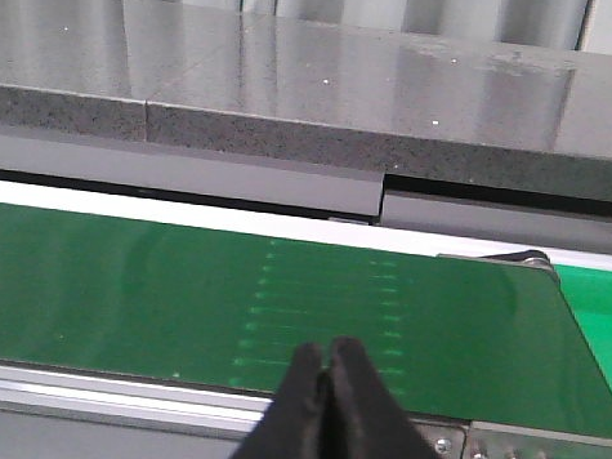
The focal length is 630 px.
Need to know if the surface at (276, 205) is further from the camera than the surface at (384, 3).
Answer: Nope.
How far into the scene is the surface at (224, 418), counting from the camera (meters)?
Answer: 0.287 meters.
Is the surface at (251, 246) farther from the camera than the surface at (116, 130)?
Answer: Nope.
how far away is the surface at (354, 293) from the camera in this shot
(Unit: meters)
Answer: 0.364 meters.
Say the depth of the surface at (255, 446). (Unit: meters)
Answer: 0.079 meters.
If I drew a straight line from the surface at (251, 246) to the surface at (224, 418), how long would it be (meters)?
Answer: 0.135 meters.
